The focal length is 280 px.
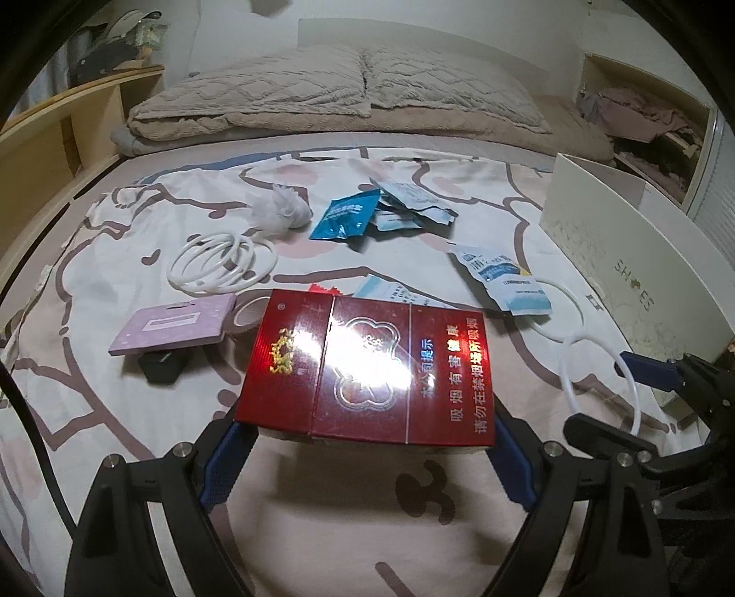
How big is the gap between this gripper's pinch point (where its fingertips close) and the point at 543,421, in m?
0.124

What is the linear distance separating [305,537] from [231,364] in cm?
11.6

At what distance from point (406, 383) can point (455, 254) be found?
0.594 ft

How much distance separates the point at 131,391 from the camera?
0.470 ft

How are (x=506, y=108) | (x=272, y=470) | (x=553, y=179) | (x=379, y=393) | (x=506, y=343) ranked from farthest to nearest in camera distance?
(x=506, y=108) > (x=553, y=179) > (x=506, y=343) > (x=272, y=470) > (x=379, y=393)

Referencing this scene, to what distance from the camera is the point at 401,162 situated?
1.227ft

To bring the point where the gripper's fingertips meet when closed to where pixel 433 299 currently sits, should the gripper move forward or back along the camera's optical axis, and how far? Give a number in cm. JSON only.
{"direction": "forward", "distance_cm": 7.9}

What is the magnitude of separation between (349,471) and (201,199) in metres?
0.358

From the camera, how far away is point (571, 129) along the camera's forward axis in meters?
0.688

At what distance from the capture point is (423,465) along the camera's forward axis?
5.28 inches

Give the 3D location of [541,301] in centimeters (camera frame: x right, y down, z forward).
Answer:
(14.8, -1.2, 20.2)

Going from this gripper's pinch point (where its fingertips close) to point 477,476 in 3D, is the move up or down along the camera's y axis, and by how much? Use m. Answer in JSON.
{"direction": "down", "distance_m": 0.054}

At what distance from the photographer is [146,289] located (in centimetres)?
20.8

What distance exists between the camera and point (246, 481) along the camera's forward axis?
122 millimetres

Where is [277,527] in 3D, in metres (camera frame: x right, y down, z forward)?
(-0.043, 0.106, 0.107)

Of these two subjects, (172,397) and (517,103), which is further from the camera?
(517,103)

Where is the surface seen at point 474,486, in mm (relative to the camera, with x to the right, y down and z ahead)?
(60, 92, 125)

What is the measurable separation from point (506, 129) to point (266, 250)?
835 millimetres

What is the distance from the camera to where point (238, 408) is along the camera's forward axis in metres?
0.084

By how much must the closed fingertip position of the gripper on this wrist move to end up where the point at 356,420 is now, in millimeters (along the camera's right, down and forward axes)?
(-2, -2, -46)

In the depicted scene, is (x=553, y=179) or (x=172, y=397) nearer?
(x=172, y=397)

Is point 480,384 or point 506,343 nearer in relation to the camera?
point 480,384

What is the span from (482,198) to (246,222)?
314 millimetres

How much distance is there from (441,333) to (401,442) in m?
0.044

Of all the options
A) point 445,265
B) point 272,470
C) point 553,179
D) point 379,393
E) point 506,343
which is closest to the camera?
point 379,393

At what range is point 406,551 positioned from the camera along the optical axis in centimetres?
10.2

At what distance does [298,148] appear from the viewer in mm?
502
